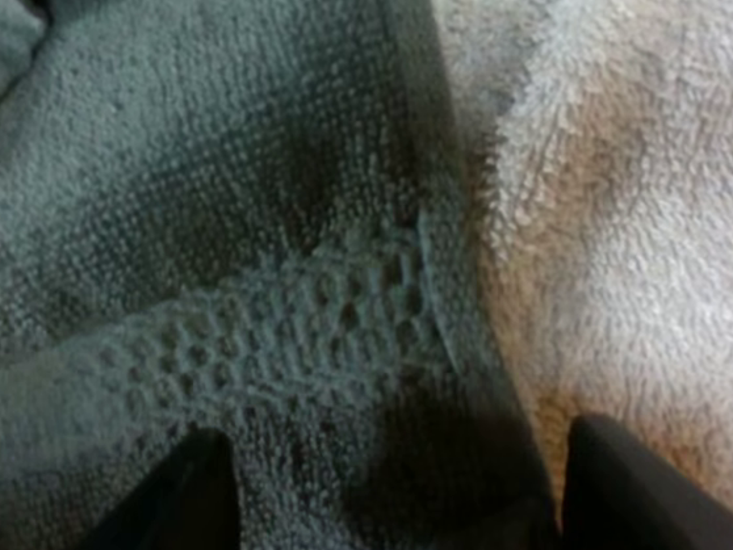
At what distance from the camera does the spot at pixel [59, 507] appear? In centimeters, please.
Around 14.2 centimeters.
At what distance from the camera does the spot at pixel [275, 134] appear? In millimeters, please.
Around 122 millimeters.
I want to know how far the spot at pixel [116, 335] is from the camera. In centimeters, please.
Around 13.5 centimeters.
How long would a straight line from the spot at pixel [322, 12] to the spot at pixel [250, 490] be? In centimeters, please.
Around 7.7 centimeters.
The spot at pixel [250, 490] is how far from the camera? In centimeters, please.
Around 13.3 centimeters.
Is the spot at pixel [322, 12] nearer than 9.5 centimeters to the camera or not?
No.
